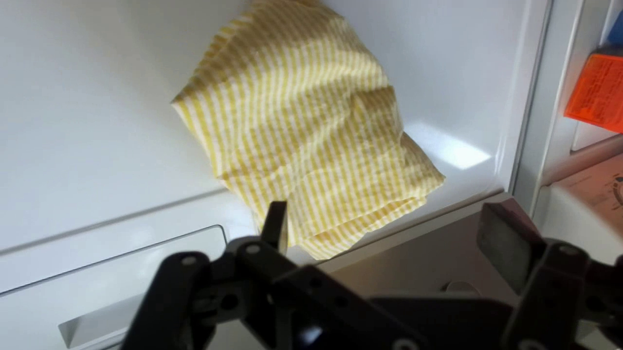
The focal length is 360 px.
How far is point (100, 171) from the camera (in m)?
0.304
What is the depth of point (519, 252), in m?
0.128
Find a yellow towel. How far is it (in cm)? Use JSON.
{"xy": [284, 103], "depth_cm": 28.9}
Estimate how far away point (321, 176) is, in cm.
32.7
